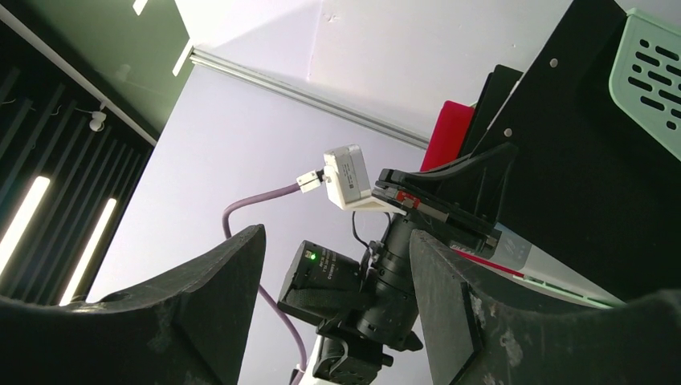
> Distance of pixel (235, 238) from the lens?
~4.9 inches
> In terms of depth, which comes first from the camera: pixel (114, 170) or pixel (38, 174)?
pixel (38, 174)
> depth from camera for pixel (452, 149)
~23.6 inches
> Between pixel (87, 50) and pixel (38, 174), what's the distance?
~31.5 inches
